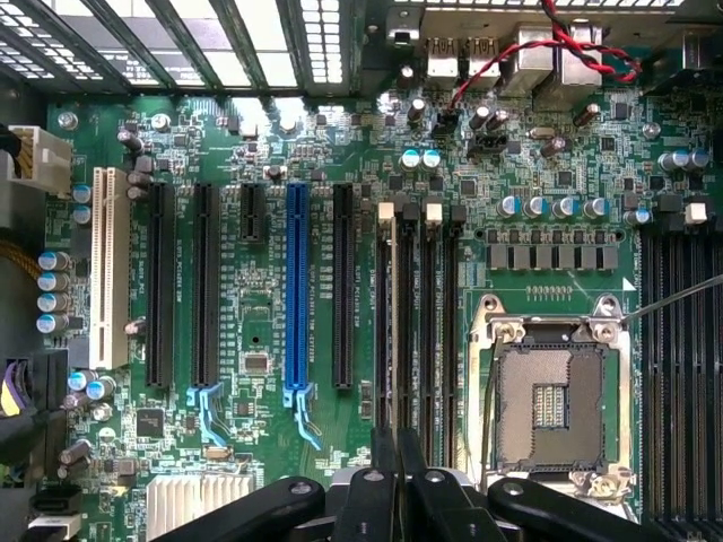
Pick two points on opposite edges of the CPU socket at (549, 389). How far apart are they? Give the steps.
Actual span ≈ 5.8 cm
Endpoints: (548, 469), (551, 344)
Span in pixels = √((551 - 548)² + (469 - 344)²) = 125 px
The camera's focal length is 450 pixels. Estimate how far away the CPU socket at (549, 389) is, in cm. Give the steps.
Distance from the camera = focal length · actual span / span in pixels = 450 · 5.8 / 125 = 20.9 cm
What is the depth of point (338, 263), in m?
0.202
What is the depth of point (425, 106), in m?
0.203
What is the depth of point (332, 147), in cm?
20.6
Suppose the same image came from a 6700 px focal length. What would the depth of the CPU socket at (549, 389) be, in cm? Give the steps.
Distance from the camera = focal length · actual span / span in pixels = 6700 · 5.8 / 125 = 310.9 cm
